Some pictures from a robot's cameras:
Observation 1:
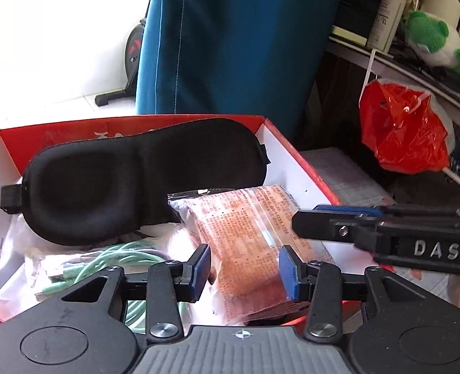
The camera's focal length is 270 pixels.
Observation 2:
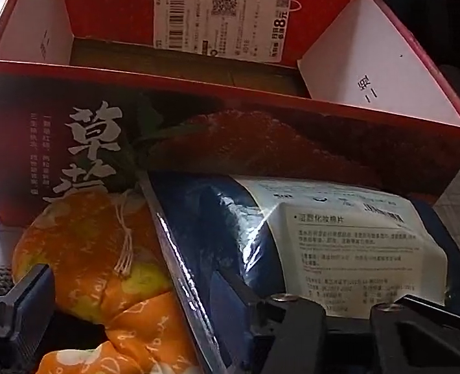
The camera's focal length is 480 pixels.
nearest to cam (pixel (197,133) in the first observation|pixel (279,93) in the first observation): pixel (197,133) in the first observation
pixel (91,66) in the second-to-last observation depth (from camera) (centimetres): 157.4
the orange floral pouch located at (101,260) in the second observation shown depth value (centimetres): 21.9
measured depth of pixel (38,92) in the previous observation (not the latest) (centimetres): 140.2
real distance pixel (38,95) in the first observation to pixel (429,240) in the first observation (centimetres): 202.2
